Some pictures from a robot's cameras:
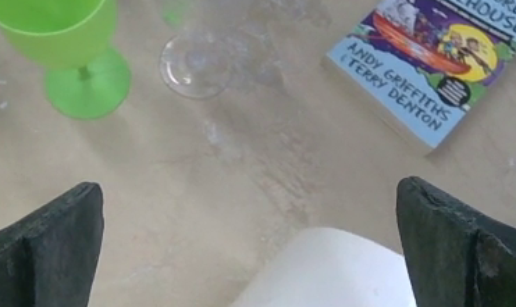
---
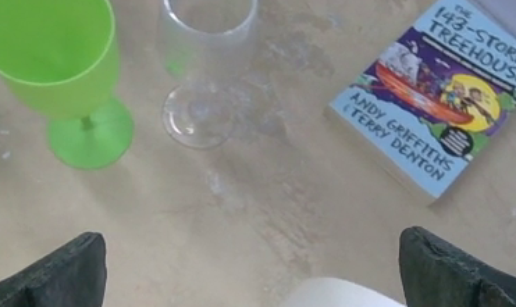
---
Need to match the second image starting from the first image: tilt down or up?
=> up
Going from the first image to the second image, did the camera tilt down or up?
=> up
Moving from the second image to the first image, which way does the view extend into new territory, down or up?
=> down
